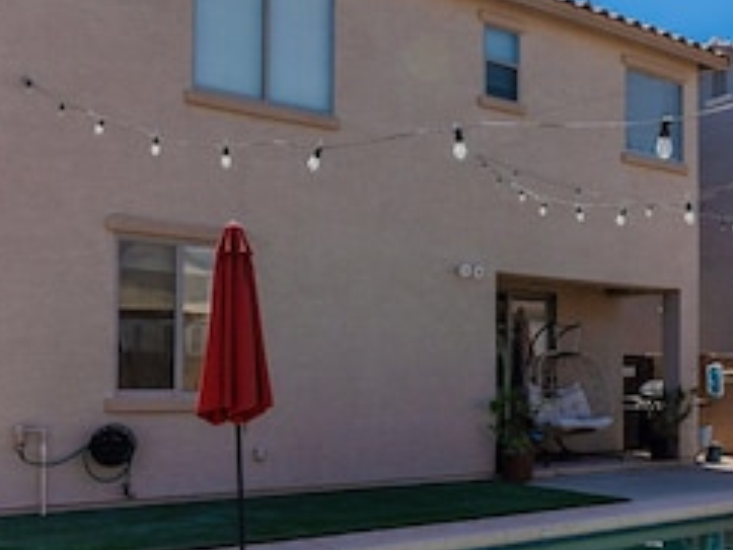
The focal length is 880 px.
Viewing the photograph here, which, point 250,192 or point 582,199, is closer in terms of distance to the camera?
point 250,192

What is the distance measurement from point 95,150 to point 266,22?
8.24 feet

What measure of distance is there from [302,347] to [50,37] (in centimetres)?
401

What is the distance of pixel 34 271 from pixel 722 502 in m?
7.58

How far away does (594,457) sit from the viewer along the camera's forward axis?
1349 centimetres

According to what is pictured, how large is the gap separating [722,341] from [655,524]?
8.83m

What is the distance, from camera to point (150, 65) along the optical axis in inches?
387

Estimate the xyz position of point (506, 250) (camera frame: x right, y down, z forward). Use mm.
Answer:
(1958, -320, 11859)

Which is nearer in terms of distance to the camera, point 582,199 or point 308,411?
point 308,411

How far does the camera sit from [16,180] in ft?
29.8

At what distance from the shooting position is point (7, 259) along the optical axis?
893 centimetres

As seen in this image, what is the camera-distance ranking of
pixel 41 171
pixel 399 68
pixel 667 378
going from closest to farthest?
pixel 41 171 < pixel 399 68 < pixel 667 378

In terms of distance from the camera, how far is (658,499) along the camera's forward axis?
30.8 feet

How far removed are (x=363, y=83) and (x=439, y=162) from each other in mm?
1374

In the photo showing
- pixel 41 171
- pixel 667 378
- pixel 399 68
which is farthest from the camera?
pixel 667 378

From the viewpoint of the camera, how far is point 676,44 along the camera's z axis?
527 inches

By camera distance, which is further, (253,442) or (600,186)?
(600,186)

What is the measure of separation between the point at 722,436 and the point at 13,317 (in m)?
11.2

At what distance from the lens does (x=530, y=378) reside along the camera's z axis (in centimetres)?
1351

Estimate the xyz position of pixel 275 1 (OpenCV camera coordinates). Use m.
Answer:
(-0.96, -3.11, 10.63)

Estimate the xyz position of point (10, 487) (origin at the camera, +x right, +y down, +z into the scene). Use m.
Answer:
(-3.32, 2.06, 8.83)

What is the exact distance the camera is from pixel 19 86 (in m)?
9.16

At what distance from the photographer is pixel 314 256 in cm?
1045
